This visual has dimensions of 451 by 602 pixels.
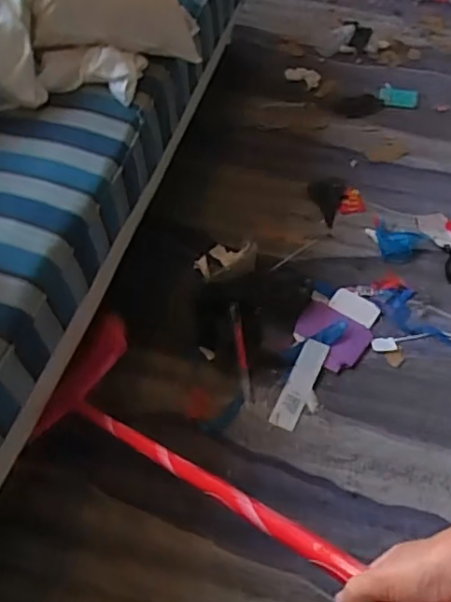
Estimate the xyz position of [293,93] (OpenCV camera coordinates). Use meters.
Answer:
(0.197, -0.597, 1.739)

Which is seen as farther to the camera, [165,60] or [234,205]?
[234,205]

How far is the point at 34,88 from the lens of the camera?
3.429 feet

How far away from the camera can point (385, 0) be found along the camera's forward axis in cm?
209.7

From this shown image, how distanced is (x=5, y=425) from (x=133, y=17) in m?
0.745

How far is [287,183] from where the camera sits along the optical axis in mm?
1496

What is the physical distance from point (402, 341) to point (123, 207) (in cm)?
60.8

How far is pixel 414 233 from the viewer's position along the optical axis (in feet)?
4.439

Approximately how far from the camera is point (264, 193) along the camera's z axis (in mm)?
1467

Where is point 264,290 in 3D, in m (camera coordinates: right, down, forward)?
(0.084, -0.022, 1.287)

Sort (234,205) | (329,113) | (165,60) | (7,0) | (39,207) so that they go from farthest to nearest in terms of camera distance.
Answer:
(329,113), (234,205), (165,60), (7,0), (39,207)

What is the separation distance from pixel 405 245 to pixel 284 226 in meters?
0.279

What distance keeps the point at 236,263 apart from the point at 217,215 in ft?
0.568

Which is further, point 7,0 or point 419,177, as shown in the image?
point 419,177

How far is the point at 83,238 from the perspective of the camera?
0.943 metres

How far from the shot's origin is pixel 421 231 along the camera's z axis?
53.10 inches

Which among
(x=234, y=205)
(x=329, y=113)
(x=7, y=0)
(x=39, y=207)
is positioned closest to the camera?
(x=39, y=207)

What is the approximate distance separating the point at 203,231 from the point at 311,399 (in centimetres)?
48.0

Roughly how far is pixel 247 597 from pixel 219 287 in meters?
0.607

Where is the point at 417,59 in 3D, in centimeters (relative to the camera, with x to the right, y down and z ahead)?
(58.1, -72.9, 181.6)

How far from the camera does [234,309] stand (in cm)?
120.2

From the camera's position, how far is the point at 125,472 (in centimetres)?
107.9

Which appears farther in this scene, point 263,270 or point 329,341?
point 263,270
